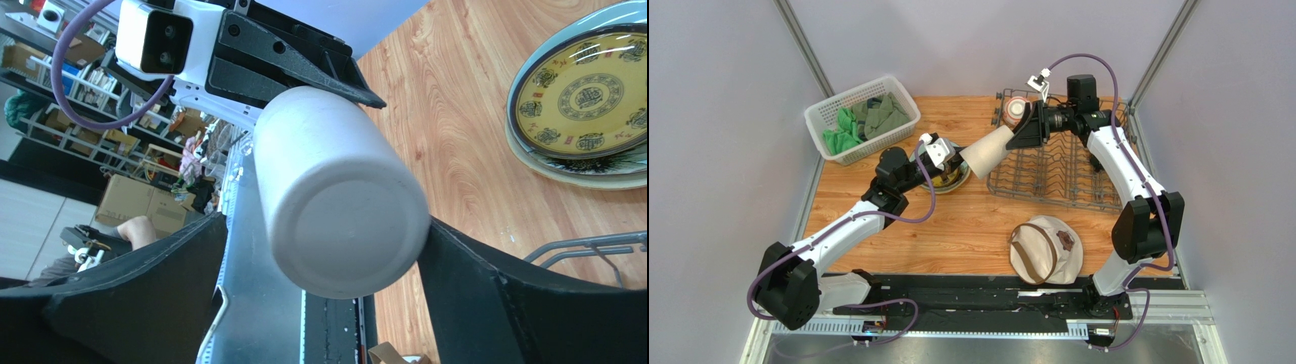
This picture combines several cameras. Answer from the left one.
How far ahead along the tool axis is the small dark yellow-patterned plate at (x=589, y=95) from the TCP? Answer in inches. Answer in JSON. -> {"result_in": 8.4}
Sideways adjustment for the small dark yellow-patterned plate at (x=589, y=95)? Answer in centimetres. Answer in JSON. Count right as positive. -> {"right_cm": 29.2}
